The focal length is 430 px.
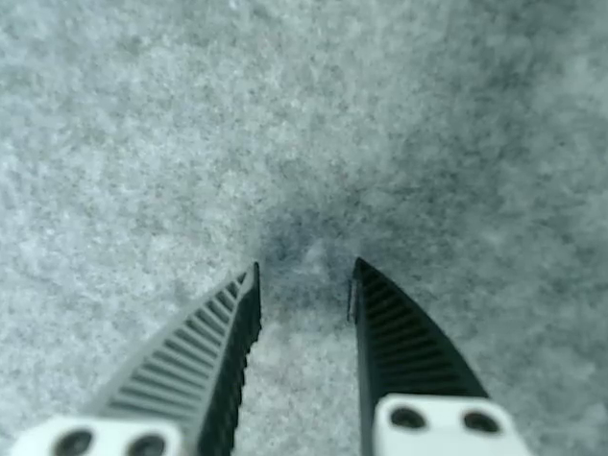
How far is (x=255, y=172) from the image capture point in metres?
0.119

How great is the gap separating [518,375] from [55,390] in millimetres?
143

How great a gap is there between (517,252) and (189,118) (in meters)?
0.096

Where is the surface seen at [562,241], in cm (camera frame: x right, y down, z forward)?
(7.0, 0.4, 11.7)

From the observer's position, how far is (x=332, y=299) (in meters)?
0.126

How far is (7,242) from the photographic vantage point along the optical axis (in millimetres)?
129

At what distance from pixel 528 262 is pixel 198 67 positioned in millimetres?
103

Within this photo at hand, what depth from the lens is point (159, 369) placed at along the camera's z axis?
3.36 inches

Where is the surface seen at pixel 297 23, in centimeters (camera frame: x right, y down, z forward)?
(-0.2, -5.1, 11.0)

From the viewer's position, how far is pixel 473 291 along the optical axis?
12.2cm

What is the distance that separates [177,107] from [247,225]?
0.037 m

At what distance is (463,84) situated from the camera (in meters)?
0.110

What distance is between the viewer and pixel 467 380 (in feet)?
0.276

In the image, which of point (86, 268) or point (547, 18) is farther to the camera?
point (86, 268)

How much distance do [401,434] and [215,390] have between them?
0.112 ft

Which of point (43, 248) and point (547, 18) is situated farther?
point (43, 248)

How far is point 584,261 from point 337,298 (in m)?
0.068

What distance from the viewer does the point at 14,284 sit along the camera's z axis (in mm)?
132

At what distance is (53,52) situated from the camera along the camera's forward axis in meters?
0.116

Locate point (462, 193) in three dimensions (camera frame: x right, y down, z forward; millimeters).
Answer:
(43, -9, 117)
